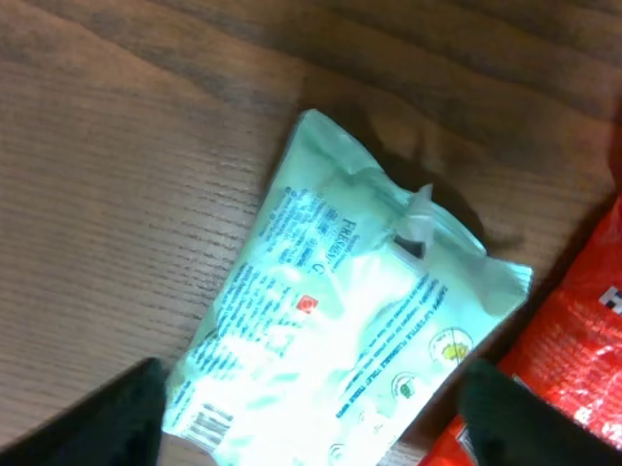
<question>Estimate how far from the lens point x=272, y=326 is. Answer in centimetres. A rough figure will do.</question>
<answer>12 cm</answer>
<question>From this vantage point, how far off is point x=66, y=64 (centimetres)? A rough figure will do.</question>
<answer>13 cm</answer>
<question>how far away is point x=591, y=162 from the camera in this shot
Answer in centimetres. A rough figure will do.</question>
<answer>13 cm</answer>
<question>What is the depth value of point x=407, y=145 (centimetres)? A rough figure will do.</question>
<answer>13 cm</answer>
